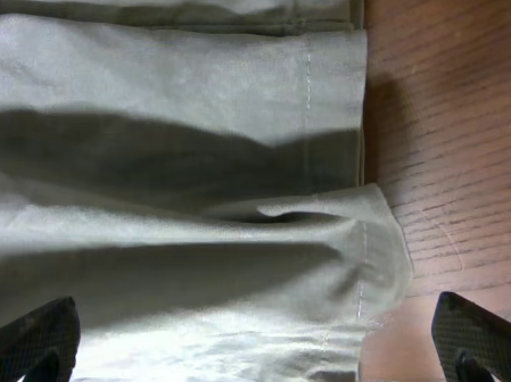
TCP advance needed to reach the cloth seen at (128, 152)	0.074 m
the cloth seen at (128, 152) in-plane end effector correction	left by 0.052 m, then up by 0.021 m
